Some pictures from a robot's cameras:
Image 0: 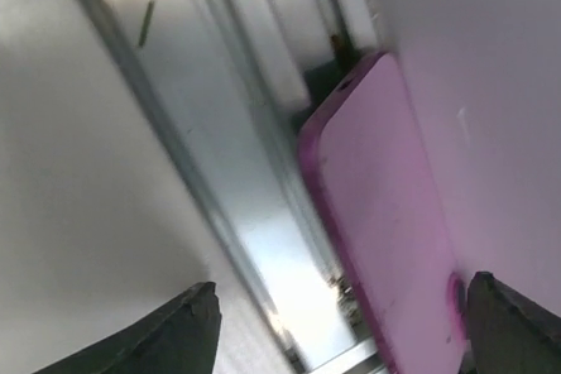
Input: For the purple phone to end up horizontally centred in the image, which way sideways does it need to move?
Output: left
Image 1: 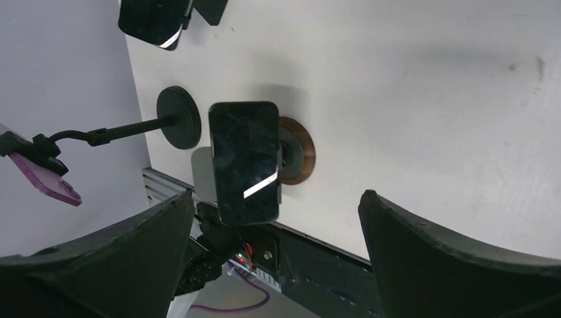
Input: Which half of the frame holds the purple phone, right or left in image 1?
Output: left
